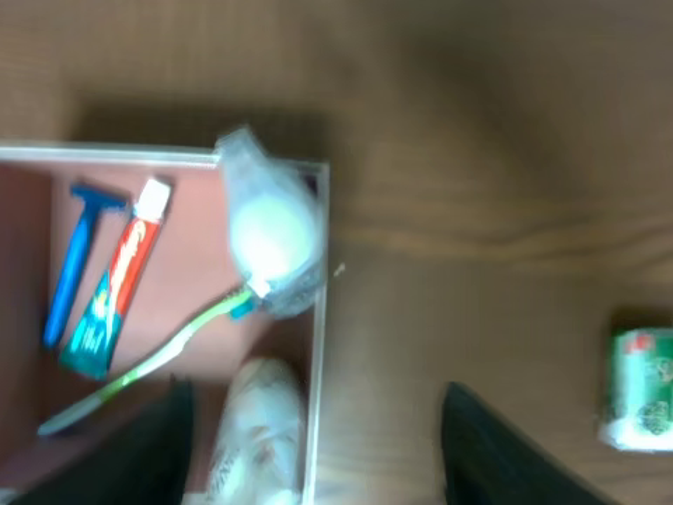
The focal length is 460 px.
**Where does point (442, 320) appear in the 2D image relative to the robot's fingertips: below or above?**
above

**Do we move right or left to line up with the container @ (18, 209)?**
left

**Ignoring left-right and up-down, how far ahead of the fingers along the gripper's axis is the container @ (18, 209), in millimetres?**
roughly 191 millimetres

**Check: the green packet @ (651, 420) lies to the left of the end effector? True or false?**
false

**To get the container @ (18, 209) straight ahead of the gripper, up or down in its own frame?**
down

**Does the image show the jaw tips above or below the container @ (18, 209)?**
below

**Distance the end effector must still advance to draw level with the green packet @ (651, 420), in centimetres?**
roughly 17.8 centimetres

